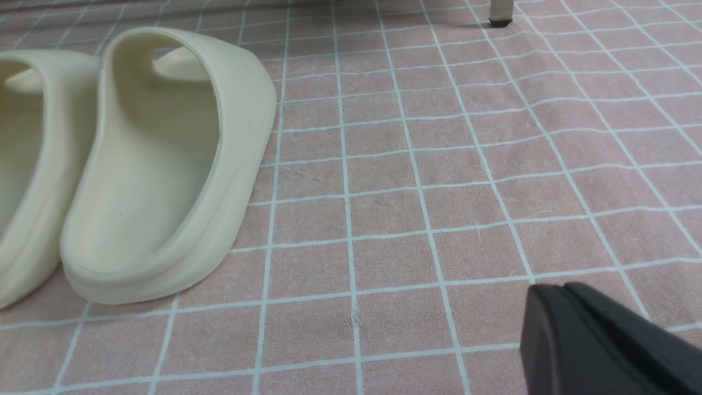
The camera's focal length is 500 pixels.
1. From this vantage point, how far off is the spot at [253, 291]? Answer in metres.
0.273 m from the camera.
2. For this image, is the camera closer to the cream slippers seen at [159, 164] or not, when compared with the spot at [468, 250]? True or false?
false
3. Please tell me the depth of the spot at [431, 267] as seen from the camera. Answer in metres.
Roughly 0.276 m from the viewpoint.
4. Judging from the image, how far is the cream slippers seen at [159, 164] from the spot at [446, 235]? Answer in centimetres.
Around 19.3 cm.
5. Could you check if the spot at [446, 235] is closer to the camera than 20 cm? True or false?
false
